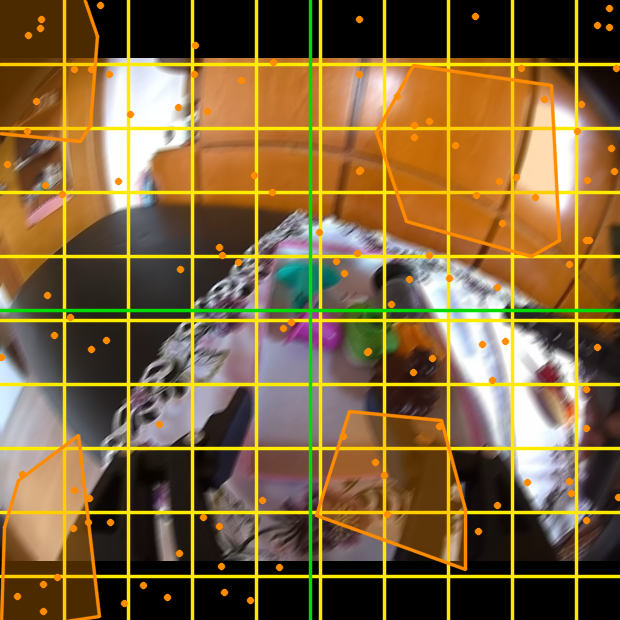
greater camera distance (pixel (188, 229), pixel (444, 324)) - Pixel (188, 229)
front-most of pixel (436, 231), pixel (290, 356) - Pixel (290, 356)
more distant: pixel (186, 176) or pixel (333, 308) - Pixel (186, 176)
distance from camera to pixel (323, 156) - 0.41 metres
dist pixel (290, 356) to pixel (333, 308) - 0.09 metres
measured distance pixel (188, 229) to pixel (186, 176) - 0.25 metres
